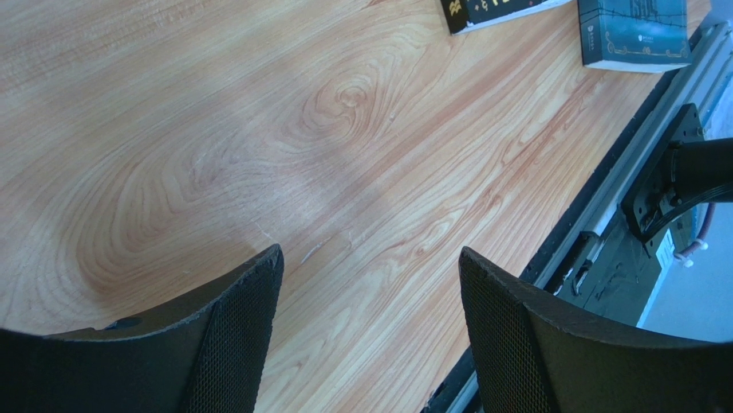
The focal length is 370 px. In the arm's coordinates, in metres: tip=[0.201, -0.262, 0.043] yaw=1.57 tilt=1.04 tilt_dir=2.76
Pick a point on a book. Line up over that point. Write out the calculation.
Book: pixel (632, 29)
Going straight down, the gripper lands at: (329, 252)
Offset right in the image ≈ 0.278 m
Offset up in the image ≈ 0.187 m
Image right, in the arm's axes = (cos(yaw), sin(yaw)) = (cos(1.57), sin(1.57)) = (0.001, 1.000)
Image up, in the arm's axes = (-sin(yaw), cos(yaw)) = (-1.000, 0.001)
Move = offset right × image right + offset up × image up = 0.278 × (0.001, 1.000) + 0.187 × (-1.000, 0.001) = (-0.187, 0.278) m
Goal = tip + move = (0.201, -0.262) + (-0.187, 0.278) = (0.014, 0.016) m
Length of the move = √((-0.187)² + 0.278²) = 0.335 m
Lined up before the move (within 0.02 m)? 0.335 ≥ 0.02, so no
